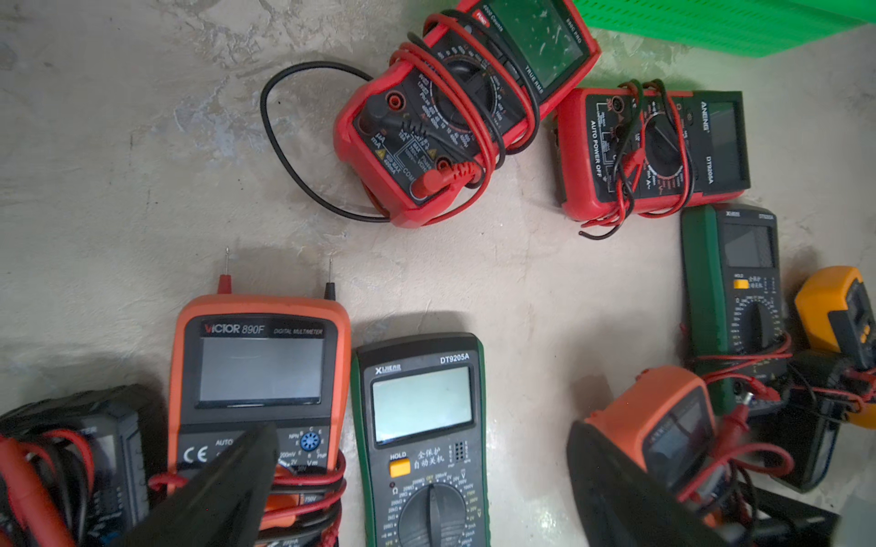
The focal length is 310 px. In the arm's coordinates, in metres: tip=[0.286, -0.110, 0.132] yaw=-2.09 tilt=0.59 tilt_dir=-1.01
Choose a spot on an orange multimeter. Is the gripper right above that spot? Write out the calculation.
Orange multimeter: pixel (658, 422)
Where the gripper would land: (378, 364)
Error right in the image ≈ 0.177 m
Error up in the image ≈ -0.041 m
Image right, in the arm's axes = (cos(yaw), sin(yaw)) = (cos(-2.09), sin(-2.09)) = (-0.496, -0.868)
Image up, in the arm's axes = (-sin(yaw), cos(yaw)) = (0.868, -0.496)
Move = error right × image right + error up × image up = 0.177 × (-0.496, -0.868) + (-0.041) × (0.868, -0.496) = (-0.123, -0.133) m
Goal = tip + move = (0.286, -0.110) + (-0.123, -0.133) = (0.163, -0.243) m
Length of the move = √((-0.123)² + (-0.133)²) = 0.181 m
Lined up (within 0.02 m)? 0.181 ≥ 0.02, so no
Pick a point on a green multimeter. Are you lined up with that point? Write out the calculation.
Green multimeter: pixel (418, 377)
Where the gripper would land: (378, 364)
Error right in the image ≈ 0.025 m
Error up in the image ≈ -0.009 m
Image right, in the arm's axes = (cos(yaw), sin(yaw)) = (cos(-2.09), sin(-2.09)) = (-0.496, -0.868)
Image up, in the arm's axes = (-sin(yaw), cos(yaw)) = (0.868, -0.496)
Move = error right × image right + error up × image up = 0.025 × (-0.496, -0.868) + (-0.009) × (0.868, -0.496) = (-0.020, -0.017) m
Goal = tip + move = (0.286, -0.110) + (-0.020, -0.017) = (0.266, -0.127) m
Length of the move = √((-0.020)² + (-0.017)²) = 0.026 m
Lined up (within 0.02 m)? 0.026 ≥ 0.02, so no
